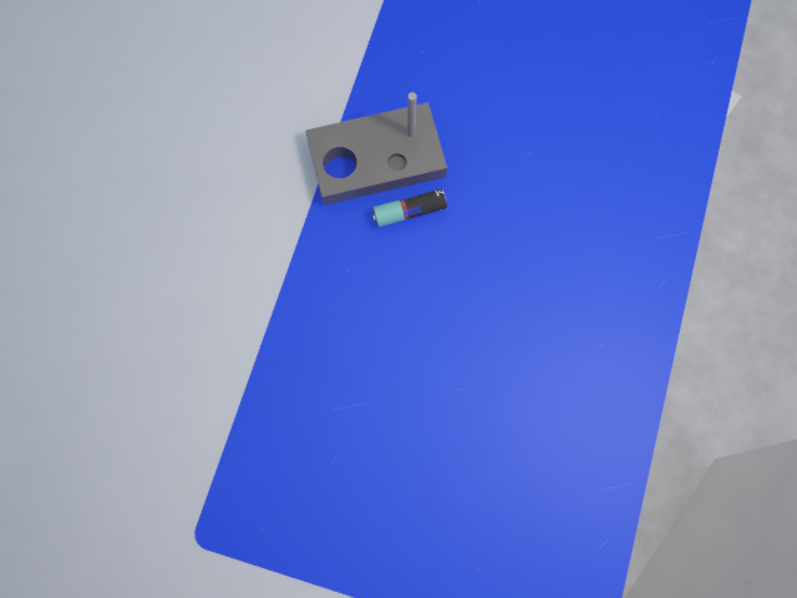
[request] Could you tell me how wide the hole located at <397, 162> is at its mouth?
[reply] 1.4 cm
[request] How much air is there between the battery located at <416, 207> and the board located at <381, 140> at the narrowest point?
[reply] 1.1 cm
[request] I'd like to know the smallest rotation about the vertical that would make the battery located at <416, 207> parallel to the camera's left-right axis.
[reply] 16°
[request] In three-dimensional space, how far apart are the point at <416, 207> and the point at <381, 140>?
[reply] 5.5 cm
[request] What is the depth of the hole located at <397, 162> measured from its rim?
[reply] 0.5 cm
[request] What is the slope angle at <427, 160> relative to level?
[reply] 0°
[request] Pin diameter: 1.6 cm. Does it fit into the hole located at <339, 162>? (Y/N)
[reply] Y
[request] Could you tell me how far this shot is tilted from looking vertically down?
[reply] 16°
